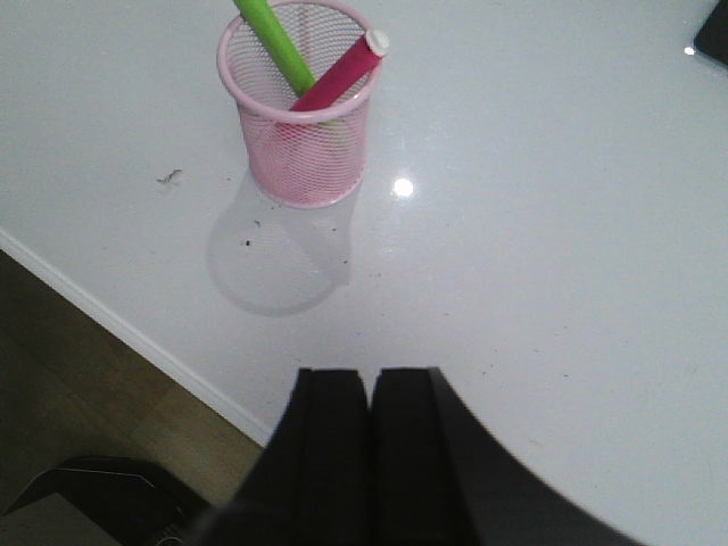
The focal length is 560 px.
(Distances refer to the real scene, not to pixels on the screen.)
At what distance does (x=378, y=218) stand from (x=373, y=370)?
103 mm

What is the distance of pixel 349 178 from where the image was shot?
37.0cm

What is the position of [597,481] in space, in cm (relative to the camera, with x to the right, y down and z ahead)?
(13.3, 12.4, 31.6)

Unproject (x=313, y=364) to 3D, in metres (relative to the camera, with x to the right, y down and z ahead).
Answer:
(-0.028, 0.063, 0.337)

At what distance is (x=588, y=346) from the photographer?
34.8cm

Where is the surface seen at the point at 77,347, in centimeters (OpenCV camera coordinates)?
(-52.7, 16.3, 105.3)

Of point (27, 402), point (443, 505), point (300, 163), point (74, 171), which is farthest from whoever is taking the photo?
point (27, 402)

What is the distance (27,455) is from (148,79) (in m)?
0.834

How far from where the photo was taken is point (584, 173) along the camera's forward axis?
40.2 centimetres

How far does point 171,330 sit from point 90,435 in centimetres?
78.5

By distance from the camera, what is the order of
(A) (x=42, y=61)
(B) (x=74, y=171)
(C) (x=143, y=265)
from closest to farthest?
(C) (x=143, y=265) < (B) (x=74, y=171) < (A) (x=42, y=61)

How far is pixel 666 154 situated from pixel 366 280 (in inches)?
9.50

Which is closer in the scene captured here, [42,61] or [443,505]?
[443,505]

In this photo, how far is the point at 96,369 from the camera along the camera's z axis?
1036mm

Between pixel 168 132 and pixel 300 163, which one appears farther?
pixel 168 132

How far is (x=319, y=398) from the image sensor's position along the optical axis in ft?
0.343

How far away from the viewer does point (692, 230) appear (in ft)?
1.263

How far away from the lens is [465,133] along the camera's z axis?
412 mm

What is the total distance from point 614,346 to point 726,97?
0.772 ft

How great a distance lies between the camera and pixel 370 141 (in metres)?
0.406

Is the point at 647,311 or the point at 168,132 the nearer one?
the point at 647,311

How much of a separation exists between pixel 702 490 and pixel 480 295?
162mm

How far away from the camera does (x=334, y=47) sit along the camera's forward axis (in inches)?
13.53
